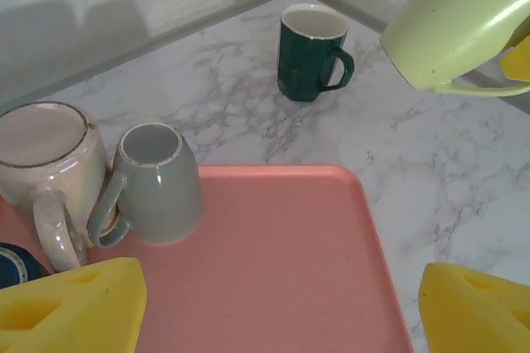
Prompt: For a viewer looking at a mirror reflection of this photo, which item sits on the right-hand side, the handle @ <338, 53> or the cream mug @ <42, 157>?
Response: The cream mug.

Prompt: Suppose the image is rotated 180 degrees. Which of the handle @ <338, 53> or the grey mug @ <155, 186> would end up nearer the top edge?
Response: The grey mug.

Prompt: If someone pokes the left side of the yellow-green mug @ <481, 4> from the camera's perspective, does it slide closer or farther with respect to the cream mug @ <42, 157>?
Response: Farther.

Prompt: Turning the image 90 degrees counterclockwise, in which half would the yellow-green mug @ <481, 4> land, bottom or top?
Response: Top.

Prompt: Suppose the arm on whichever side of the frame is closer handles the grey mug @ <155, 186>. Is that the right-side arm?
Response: No.

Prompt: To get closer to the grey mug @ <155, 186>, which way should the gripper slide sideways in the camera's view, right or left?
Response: Left.

